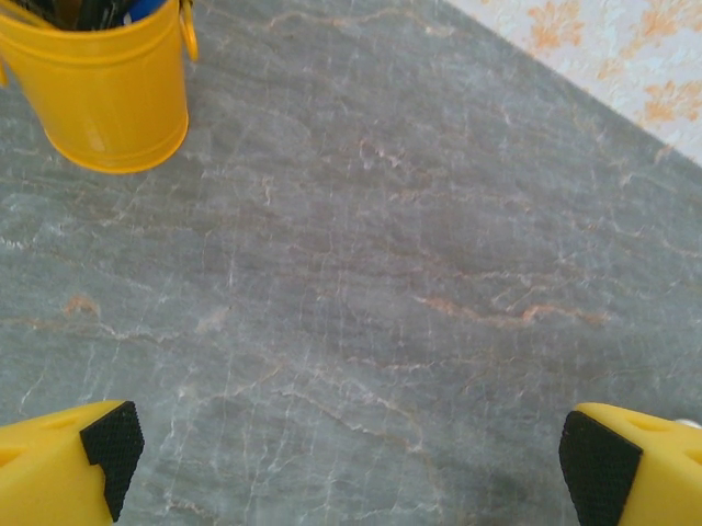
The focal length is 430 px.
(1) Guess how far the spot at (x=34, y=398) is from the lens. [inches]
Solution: 9.2
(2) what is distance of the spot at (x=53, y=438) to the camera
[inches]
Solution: 2.9
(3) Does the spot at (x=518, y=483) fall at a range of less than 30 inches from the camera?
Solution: Yes.
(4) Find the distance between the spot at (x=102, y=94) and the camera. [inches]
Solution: 8.7
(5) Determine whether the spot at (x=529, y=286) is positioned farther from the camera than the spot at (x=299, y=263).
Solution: Yes.
